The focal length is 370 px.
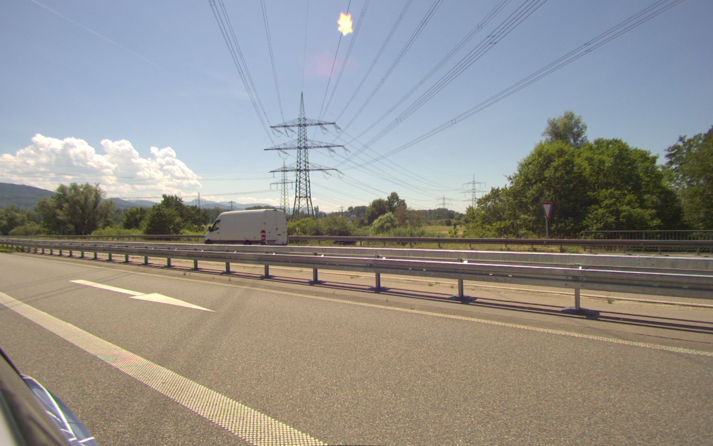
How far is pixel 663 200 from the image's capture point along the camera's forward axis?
3401cm

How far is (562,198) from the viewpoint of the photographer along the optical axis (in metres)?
36.5

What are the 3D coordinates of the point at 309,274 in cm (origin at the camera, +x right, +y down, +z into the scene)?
(-126, 156, 1132)

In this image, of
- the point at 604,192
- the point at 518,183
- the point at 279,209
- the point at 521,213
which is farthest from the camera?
the point at 521,213

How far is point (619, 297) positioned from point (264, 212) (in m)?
17.9

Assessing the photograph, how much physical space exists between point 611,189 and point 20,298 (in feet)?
127

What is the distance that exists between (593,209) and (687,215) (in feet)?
27.2

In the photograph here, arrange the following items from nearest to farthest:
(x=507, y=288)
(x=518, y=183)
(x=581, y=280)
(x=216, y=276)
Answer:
(x=581, y=280)
(x=507, y=288)
(x=216, y=276)
(x=518, y=183)

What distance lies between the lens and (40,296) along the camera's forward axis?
8.42 metres

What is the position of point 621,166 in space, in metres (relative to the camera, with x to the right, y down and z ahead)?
(29.85, -5.92, 40.83)

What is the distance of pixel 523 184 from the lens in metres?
37.5

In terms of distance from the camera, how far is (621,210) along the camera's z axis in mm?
31084

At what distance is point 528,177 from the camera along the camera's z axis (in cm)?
3679

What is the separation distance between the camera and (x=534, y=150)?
123 feet

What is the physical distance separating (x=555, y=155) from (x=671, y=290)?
117 feet

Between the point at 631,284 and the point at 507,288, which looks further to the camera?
the point at 507,288

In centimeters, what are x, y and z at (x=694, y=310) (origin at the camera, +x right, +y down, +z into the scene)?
(549, 137, 592)

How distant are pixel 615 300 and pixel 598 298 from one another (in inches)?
14.9

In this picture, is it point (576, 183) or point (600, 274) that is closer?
point (600, 274)

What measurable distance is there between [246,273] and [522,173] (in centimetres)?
3665

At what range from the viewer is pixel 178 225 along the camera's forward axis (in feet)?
233

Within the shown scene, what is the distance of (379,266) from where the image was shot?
8175mm

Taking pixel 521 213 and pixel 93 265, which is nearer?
pixel 93 265
